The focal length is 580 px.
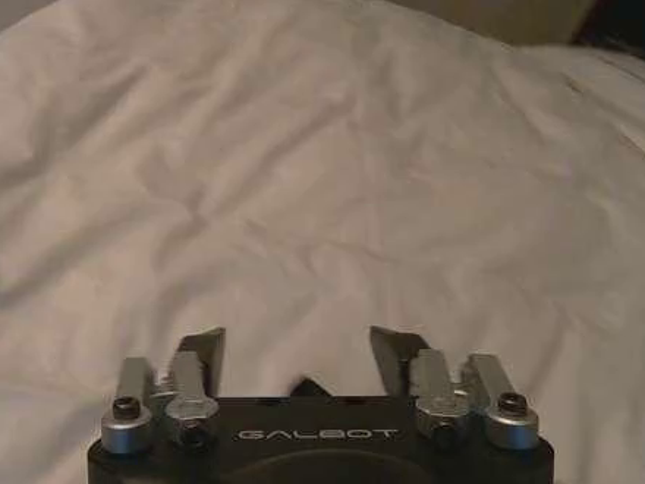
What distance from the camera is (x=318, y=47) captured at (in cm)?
97.6

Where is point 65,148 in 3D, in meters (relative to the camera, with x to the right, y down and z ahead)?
(-0.245, -0.089, 0.530)

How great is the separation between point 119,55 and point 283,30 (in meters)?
0.375

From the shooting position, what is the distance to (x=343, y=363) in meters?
0.430

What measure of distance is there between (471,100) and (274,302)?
71.8 cm

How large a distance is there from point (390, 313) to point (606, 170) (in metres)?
0.623

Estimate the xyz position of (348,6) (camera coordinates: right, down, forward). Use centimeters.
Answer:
(5.8, -53.4, 130.0)

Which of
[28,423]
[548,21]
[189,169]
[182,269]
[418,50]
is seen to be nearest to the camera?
[28,423]

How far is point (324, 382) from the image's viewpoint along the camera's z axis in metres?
0.411

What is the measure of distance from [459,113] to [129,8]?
0.548 metres

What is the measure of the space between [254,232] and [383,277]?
12.1 centimetres

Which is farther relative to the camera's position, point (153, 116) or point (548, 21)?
point (548, 21)

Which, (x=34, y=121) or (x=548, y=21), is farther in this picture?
(x=548, y=21)

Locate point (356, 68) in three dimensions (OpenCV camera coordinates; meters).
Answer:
(0.056, -0.286, 0.950)

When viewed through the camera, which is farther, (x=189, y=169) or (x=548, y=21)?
(x=548, y=21)

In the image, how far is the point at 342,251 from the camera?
53.6cm

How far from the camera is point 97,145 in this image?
0.560 m

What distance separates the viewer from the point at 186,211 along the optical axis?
1.672 ft

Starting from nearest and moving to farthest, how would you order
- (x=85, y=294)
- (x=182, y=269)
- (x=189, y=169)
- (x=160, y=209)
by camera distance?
(x=85, y=294)
(x=182, y=269)
(x=160, y=209)
(x=189, y=169)

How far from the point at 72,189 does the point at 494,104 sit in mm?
799

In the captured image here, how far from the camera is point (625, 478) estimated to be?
0.457 m

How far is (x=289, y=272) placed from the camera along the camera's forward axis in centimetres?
48.8

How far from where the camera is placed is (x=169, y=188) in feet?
1.745
